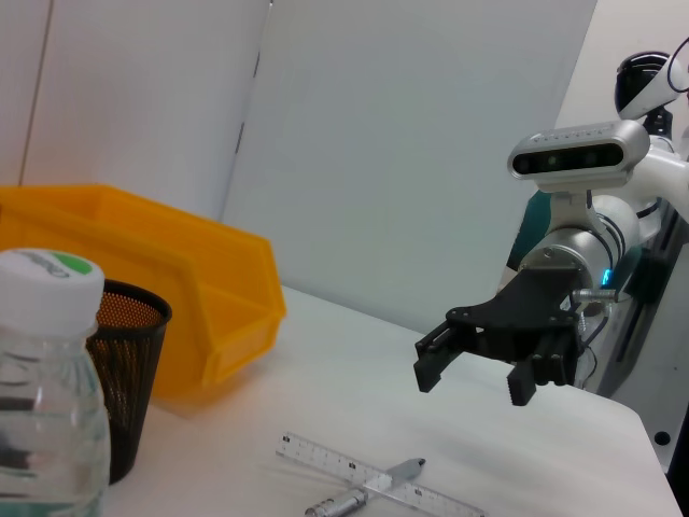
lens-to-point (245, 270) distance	0.60m
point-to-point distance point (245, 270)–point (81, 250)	0.15m
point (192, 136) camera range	0.80m
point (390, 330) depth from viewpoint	0.85m
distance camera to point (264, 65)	0.90m
